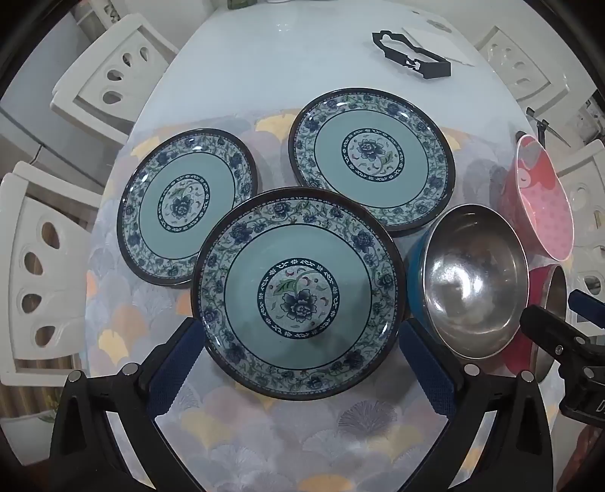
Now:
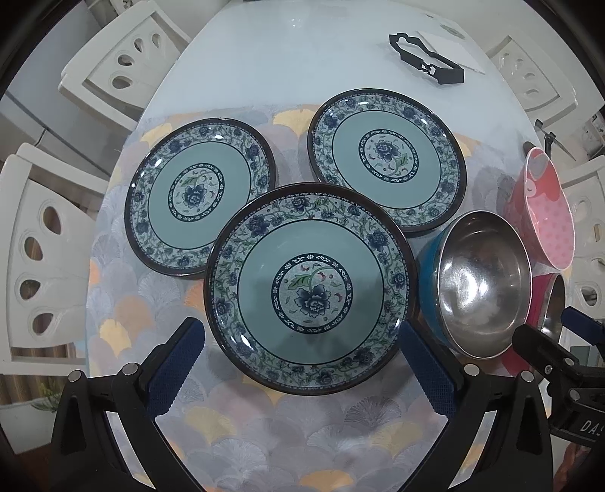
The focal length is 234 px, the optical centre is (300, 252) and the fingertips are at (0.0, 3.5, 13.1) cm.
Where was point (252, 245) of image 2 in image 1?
[236, 252]
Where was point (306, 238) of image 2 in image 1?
[290, 243]
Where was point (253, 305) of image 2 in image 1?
[240, 311]
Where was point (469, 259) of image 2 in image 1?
[461, 255]
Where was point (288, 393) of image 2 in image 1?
[279, 399]
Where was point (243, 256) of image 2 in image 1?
[228, 264]
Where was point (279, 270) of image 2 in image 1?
[263, 276]
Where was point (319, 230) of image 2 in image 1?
[302, 234]
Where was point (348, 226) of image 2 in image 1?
[332, 229]
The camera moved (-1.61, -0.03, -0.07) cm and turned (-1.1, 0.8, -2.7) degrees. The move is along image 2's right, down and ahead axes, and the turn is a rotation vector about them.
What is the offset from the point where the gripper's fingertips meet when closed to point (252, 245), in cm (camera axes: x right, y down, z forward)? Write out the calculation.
Match in image 1: (236, 252)
Lens distortion: small
With the camera's turn undone = (236, 252) rotated by (1.1, -0.8, 2.7) degrees = (233, 244)
Disparity in x = 233 - 252 = -19 px
Pixels from centre = 233 - 300 = -67 px
Depth = (focal length * move right - pixels from centre * move ahead) / disparity = (234 * (-1.61) - (-67) * (-0.07)) / (-19) = (-376.74 - 4.69) / (-19) = -381.43 / (-19) = 20.1 cm
Right of the camera ≈ -4.3 cm
Down from the camera ≈ -0.7 cm
Offset = (right, down, depth) - fingertips = (-4.3, -0.7, 20.1) - (0.0, 3.5, 13.1) = (-4.3, -4.2, 7.0) cm
Would the fingertips close on that exact spot? no
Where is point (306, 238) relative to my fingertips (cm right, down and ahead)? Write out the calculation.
Match in image 1: (290, 243)
Lens distortion: small
With the camera's turn undone = (290, 243) rotated by (1.1, -0.8, 2.7) degrees = (287, 238)
Disparity in x = 287 - 306 = -19 px
Pixels from centre = 287 - 300 = -13 px
Depth = (focal length * move right - pixels from centre * move ahead) / disparity = (234 * (-1.61) - (-13) * (-0.07)) / (-19) = (-376.74 - 0.91) / (-19) = -377.65 / (-19) = 19.9 cm
Right of the camera = (x - centre x) * depth / focal length = (306 - 300) * 19.9 / 234 = 0.5 cm
Down from the camera = (y - centre y) * depth / focal length = (238 - 252) * 19.9 / 234 = -1.2 cm
Offset = (right, down, depth) - fingertips = (0.5, -1.2, 19.9) - (0.0, 3.5, 13.1) = (0.5, -4.7, 6.8) cm
Would the fingertips close on that exact spot? no
